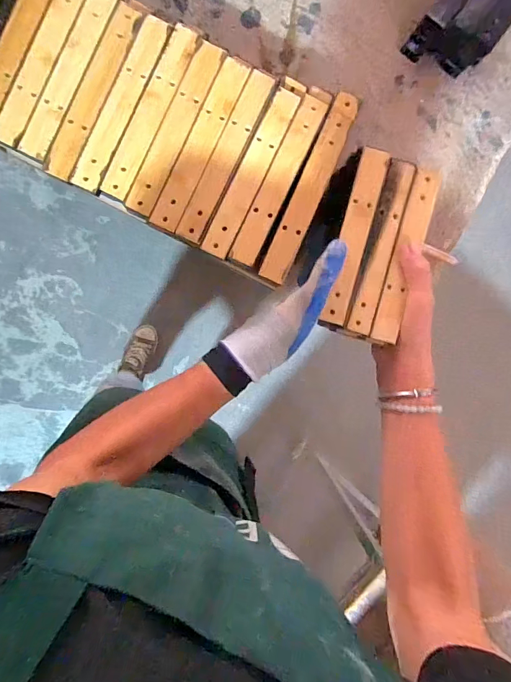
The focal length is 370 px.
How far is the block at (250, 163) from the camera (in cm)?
37.9
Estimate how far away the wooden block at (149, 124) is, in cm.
37.3
